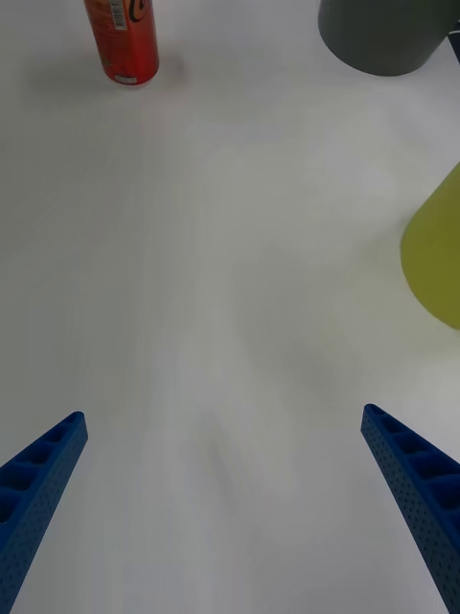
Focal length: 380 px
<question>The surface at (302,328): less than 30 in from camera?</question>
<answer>Yes.</answer>
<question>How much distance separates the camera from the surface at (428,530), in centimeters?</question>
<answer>About 11.5 cm.</answer>
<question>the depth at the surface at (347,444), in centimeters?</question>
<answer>About 34.0 cm.</answer>
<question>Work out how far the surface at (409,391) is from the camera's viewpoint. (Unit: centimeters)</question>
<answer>About 36.6 cm.</answer>
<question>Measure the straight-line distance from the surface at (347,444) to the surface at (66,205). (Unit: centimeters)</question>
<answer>About 34.9 cm.</answer>
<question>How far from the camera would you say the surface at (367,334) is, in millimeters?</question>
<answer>About 375 mm.</answer>
